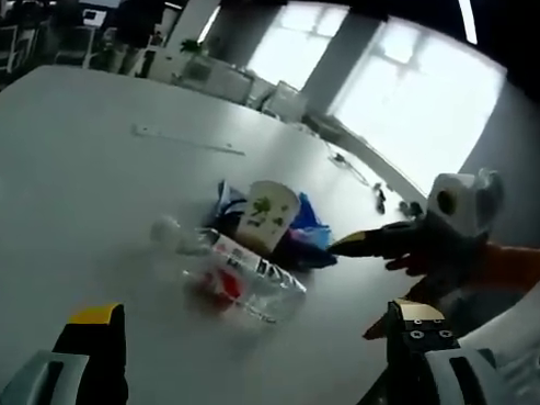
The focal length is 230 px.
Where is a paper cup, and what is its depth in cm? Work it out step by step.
Location: (272, 209)
Edges: (246, 204), (286, 229)
Span in pixels = sqrt((286 - 246)**2 + (229 - 204)**2) = 47 px
Actual span ~ 6.0 cm
Distance = focal length * actual span / span in pixels = 230 * 6.0 / 47 = 29.4 cm
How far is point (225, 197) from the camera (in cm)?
35.9
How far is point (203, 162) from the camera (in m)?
0.465
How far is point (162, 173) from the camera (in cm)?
36.8
